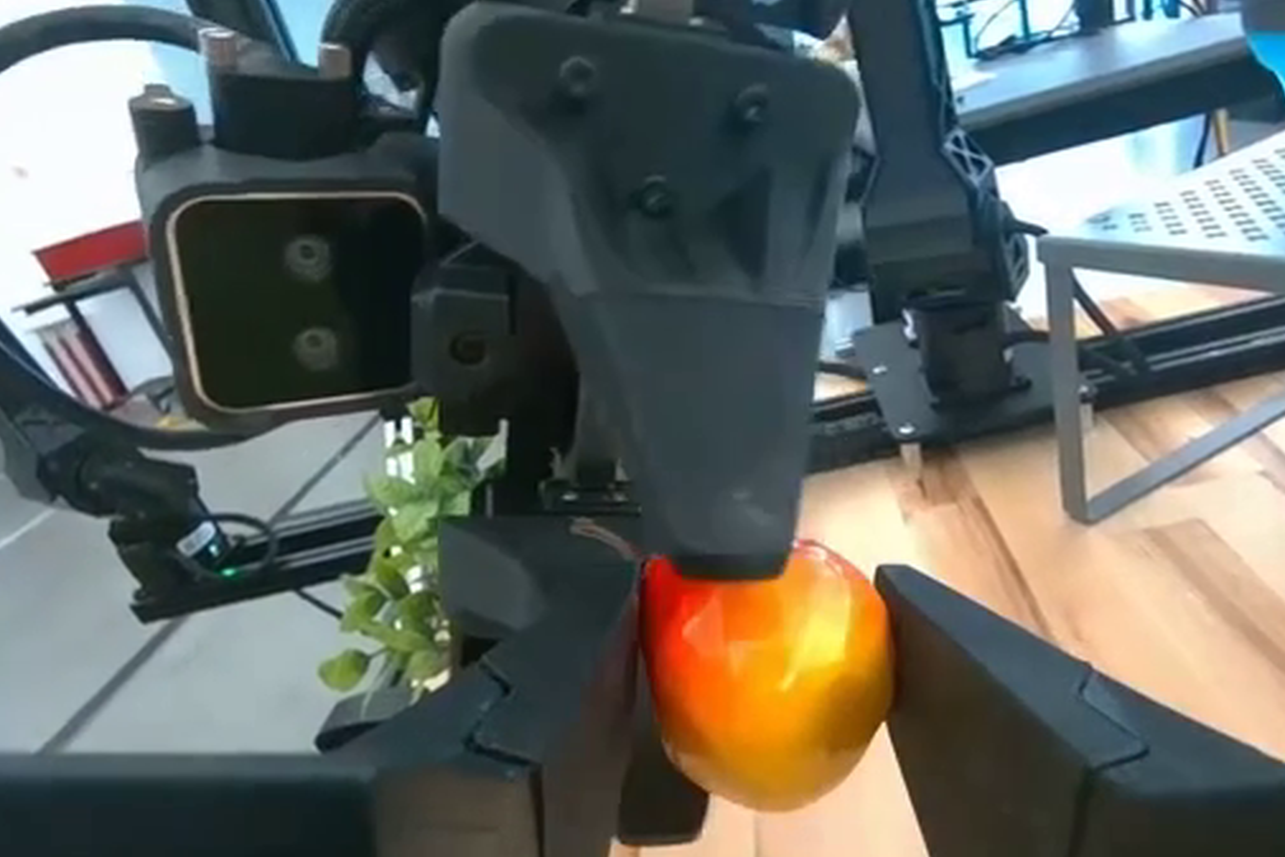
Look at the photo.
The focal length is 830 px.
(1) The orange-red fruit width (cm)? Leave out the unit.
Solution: 2.6
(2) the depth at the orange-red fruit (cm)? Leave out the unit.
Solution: 8.3
